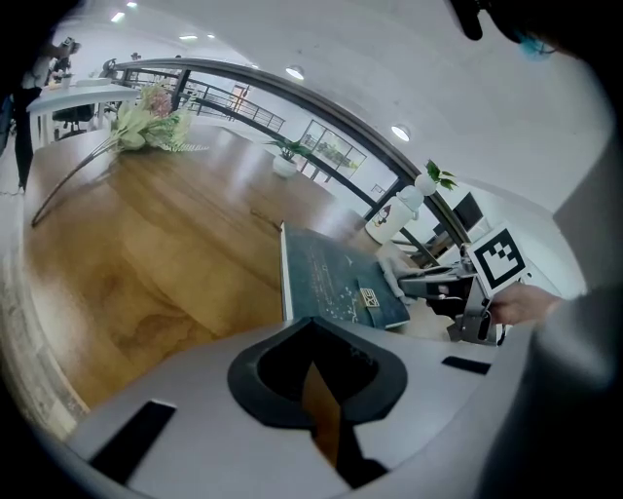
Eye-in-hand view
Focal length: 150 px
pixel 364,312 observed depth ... 14.9 cm
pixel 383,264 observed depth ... 24.8 cm
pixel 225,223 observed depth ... 14.7 cm
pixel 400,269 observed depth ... 22.6 cm
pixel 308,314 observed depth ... 11.3 cm
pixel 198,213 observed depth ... 13.3 cm
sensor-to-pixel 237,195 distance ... 19.2 cm
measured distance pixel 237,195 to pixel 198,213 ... 7.2 cm
